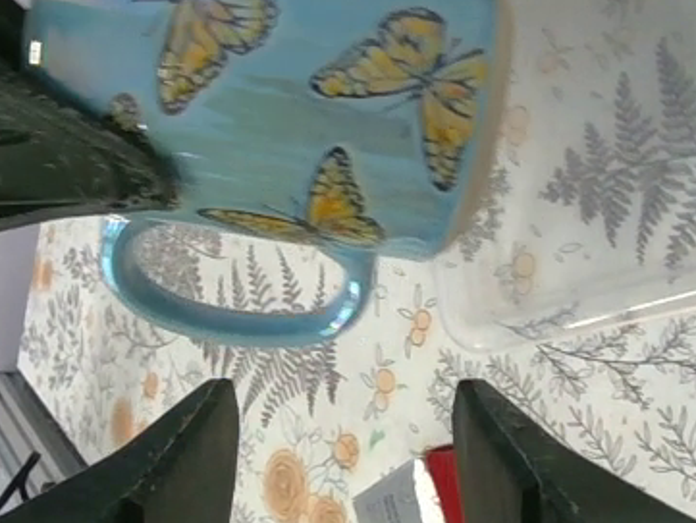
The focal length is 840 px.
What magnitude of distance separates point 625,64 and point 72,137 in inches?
7.85

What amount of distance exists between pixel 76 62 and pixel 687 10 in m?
0.203

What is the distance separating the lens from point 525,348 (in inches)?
12.76

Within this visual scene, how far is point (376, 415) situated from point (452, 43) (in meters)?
0.226

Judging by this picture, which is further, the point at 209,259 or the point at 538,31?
the point at 209,259

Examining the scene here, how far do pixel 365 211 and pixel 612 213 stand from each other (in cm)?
12.6

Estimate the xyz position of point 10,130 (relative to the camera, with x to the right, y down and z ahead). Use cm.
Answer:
(-7.9, -3.0, 19.5)

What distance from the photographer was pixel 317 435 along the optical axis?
42.4 centimetres

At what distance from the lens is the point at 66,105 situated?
19.4 cm

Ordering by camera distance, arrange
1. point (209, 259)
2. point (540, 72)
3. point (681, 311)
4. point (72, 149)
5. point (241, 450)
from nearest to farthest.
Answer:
point (72, 149) < point (681, 311) < point (540, 72) < point (241, 450) < point (209, 259)

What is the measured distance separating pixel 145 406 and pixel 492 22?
17.72 inches

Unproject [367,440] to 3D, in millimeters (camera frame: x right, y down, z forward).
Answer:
(9, 85, 393)

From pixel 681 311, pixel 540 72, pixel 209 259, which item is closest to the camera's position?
pixel 681 311

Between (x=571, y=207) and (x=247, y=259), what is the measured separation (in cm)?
22.9

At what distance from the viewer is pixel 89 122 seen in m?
0.195

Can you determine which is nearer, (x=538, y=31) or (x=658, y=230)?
(x=658, y=230)

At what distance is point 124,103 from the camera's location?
0.198 meters

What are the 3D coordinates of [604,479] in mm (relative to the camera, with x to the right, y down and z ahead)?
(29, 25, 94)

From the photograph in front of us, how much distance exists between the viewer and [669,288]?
0.278m

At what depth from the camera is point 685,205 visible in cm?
27.7

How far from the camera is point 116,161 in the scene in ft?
0.653

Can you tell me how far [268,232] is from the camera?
22.2cm
